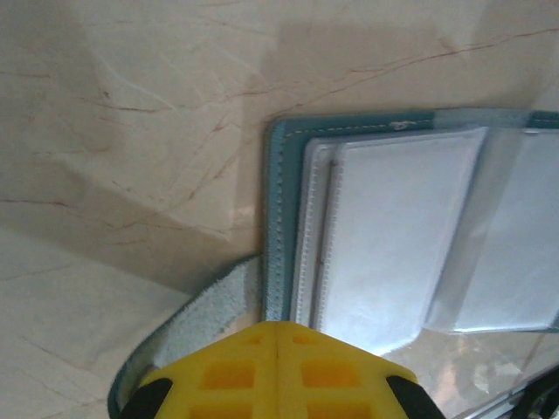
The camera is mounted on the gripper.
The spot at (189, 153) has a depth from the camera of 3 in.
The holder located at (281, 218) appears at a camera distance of 4 in.
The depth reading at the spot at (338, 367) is 3 in.
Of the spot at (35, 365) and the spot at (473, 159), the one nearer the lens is the spot at (35, 365).
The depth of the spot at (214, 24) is 3 in.
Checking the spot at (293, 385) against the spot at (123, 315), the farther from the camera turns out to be the spot at (123, 315).
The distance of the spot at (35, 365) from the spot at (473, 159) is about 6 in.
